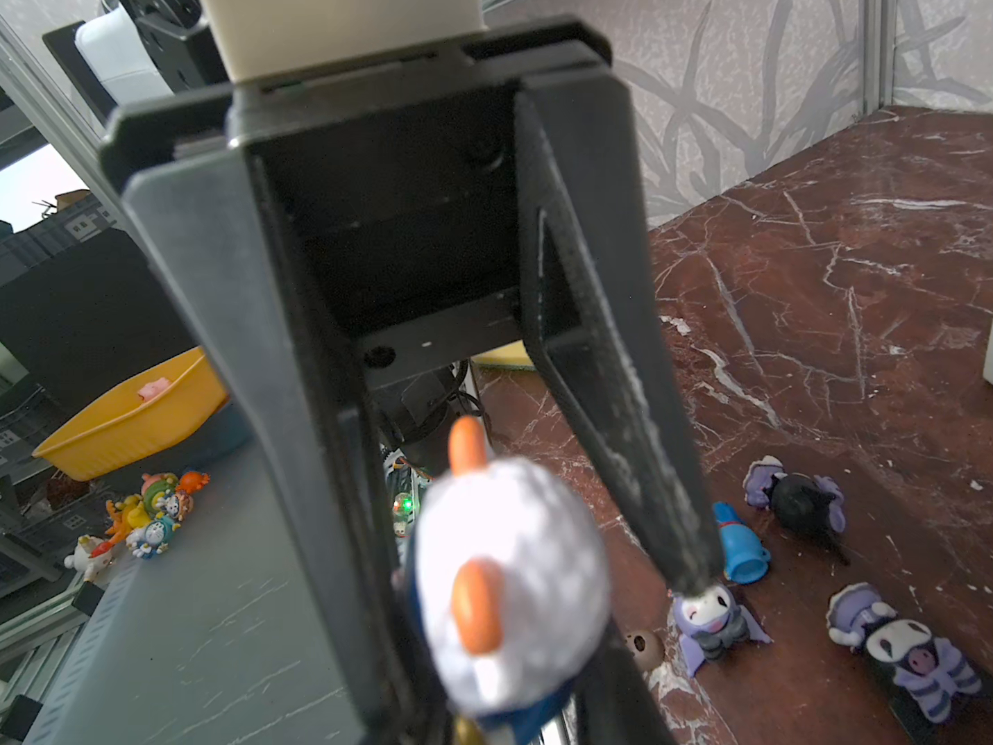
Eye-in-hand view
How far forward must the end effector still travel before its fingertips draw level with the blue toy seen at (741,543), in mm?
~147 mm
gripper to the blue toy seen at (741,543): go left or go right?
Right
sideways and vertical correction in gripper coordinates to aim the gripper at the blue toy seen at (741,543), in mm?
Right by 148 mm, down by 149 mm
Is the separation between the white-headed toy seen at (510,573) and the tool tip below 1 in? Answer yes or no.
No
